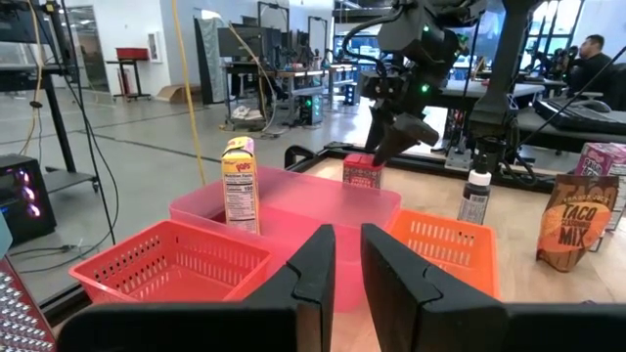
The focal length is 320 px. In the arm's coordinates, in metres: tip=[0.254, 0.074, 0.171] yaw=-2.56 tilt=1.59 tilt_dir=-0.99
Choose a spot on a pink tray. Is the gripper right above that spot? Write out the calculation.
Pink tray: pixel (307, 201)
Going straight down, the gripper lands: below the image
Offset right in the image ≈ -0.020 m
Offset up in the image ≈ 0.384 m
Image right, in the arm's axes = (cos(yaw), sin(yaw)) = (cos(-2.56), sin(-2.56)) = (-0.836, -0.549)
Image up, in the arm's axes = (-sin(yaw), cos(yaw)) = (0.549, -0.836)
Move = offset right × image right + offset up × image up = -0.020 × (-0.836, -0.549) + 0.384 × (0.549, -0.836) = (0.228, -0.310) m
New position = tip + move = (0.254, 0.074) + (0.228, -0.310) = (0.482, -0.236) m
Distance to move = √(0.228² + (-0.310)²) = 0.385 m
Lined up (within 0.02 m)? 0.385 ≥ 0.02, so no
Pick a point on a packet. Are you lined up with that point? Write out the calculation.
Packet: pixel (577, 214)
Going straight down, the gripper lands: below the image
Offset right in the image ≈ 0.294 m
Offset up in the image ≈ 0.232 m
Image right, in the arm's axes = (cos(yaw), sin(yaw)) = (cos(-2.56), sin(-2.56)) = (-0.836, -0.549)
Image up, in the arm's axes = (-sin(yaw), cos(yaw)) = (0.549, -0.836)
Move = offset right × image right + offset up × image up = 0.294 × (-0.836, -0.549) + 0.232 × (0.549, -0.836) = (-0.118, -0.355) m
New position = tip + move = (0.254, 0.074) + (-0.118, -0.355) = (0.136, -0.281) m
Distance to move = √((-0.118)² + (-0.355)²) = 0.374 m
Lined up (within 0.02 m)? 0.374 ≥ 0.02, so no
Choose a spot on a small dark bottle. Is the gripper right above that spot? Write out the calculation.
Small dark bottle: pixel (476, 190)
Going straight down, the gripper lands: below the image
Offset right in the image ≈ 0.216 m
Offset up in the image ≈ 0.314 m
Image right, in the arm's axes = (cos(yaw), sin(yaw)) = (cos(-2.56), sin(-2.56)) = (-0.836, -0.549)
Image up, in the arm's axes = (-sin(yaw), cos(yaw)) = (0.549, -0.836)
Move = offset right × image right + offset up × image up = 0.216 × (-0.836, -0.549) + 0.314 × (0.549, -0.836) = (-0.008, -0.381) m
New position = tip + move = (0.254, 0.074) + (-0.008, -0.381) = (0.246, -0.307) m
Distance to move = √((-0.008)² + (-0.381)²) = 0.381 m
Lined up (within 0.02 m)? 0.381 ≥ 0.02, so no
